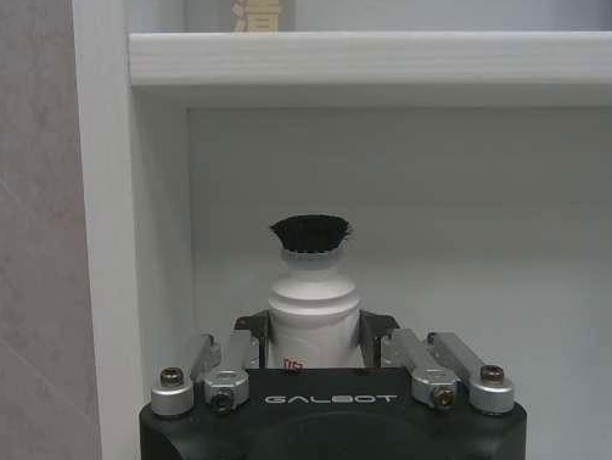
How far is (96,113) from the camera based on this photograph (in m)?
0.155

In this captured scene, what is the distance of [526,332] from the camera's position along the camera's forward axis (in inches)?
10.96

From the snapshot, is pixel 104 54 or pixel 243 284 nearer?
pixel 104 54

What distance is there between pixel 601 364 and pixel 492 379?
0.630 feet

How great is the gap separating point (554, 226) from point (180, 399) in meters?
0.225

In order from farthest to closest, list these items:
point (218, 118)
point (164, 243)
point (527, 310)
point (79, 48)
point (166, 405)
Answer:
point (527, 310) > point (218, 118) > point (164, 243) > point (79, 48) > point (166, 405)

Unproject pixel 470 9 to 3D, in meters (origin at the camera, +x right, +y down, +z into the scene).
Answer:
(0.084, -0.114, 0.245)

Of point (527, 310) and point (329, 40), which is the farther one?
point (527, 310)

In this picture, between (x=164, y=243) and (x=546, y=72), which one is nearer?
(x=546, y=72)

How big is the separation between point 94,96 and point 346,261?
15.8 cm

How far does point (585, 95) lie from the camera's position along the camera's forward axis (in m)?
0.199

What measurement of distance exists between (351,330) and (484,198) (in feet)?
0.361

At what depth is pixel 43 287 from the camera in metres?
0.274

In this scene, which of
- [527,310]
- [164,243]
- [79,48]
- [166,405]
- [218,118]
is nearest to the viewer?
[166,405]

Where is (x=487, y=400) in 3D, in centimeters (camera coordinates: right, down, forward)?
(4.9, 4.6, 13.1)

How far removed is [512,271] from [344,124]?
0.410ft

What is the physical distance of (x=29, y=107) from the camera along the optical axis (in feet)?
0.842

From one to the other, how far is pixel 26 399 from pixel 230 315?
0.456 feet

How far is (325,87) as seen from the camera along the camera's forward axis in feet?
0.557

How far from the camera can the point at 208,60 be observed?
156 millimetres

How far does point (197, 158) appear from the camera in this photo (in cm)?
25.4

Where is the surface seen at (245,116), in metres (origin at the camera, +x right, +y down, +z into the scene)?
(-0.032, -0.061, 0.252)

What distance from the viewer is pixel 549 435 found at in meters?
0.290
